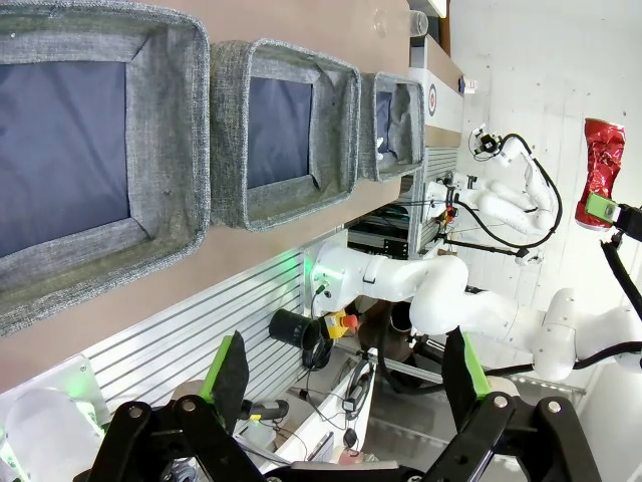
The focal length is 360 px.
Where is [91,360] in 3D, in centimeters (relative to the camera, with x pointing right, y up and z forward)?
(-35.5, -17.4, 45.7)

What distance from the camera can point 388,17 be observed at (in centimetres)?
77.8

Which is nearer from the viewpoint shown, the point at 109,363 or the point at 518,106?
the point at 109,363

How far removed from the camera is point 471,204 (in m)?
2.028

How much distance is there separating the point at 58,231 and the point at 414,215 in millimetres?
1807

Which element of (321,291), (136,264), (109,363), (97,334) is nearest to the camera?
(136,264)

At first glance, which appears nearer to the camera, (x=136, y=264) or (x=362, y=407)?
(x=136, y=264)

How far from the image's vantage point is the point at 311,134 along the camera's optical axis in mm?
597

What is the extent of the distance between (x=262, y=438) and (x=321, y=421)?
0.613ft

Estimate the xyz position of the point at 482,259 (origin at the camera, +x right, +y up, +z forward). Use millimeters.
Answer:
(1539, -126, 3345)

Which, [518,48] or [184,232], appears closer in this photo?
[184,232]

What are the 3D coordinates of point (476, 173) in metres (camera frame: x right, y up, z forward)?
(1.311, 0.632, 2.912)

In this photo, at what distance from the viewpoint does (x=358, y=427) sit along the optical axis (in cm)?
131.5

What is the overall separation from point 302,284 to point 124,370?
0.535m

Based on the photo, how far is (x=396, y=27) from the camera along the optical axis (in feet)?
2.717

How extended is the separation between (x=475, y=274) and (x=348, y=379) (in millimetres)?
2696

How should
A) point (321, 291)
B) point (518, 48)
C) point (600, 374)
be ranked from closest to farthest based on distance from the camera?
1. point (321, 291)
2. point (518, 48)
3. point (600, 374)

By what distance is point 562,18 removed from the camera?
7.443 feet

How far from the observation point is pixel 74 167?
27.3 cm

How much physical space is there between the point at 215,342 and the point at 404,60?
0.875 metres

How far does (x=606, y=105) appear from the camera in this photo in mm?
2328

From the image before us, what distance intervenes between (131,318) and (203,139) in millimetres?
216

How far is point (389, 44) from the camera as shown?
812 mm
